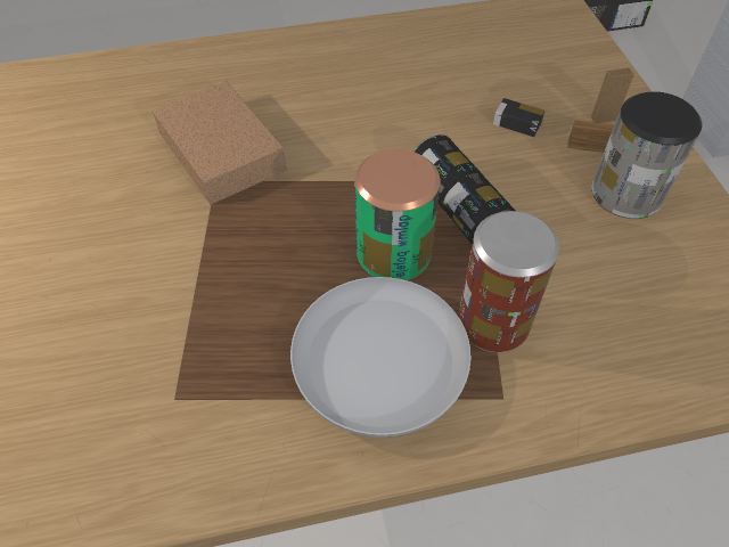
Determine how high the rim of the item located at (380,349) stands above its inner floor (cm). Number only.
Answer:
1.8
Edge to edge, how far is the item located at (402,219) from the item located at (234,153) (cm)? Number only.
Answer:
12.9
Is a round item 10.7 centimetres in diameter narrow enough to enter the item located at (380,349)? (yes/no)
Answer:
Yes.
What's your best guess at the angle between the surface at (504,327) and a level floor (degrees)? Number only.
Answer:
90
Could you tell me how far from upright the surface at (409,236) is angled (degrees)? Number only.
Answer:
0
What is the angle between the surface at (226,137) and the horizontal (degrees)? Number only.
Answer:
0
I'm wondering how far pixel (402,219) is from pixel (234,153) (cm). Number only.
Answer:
23.3
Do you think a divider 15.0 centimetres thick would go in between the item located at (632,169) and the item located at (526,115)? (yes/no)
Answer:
No.
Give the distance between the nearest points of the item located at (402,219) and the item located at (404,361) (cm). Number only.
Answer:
0.7
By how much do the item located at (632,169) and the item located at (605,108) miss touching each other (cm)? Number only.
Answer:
7.7
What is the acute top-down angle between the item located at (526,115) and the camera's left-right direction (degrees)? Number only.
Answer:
27
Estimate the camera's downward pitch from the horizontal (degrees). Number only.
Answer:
53
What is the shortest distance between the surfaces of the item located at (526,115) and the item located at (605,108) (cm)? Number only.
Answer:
6.0
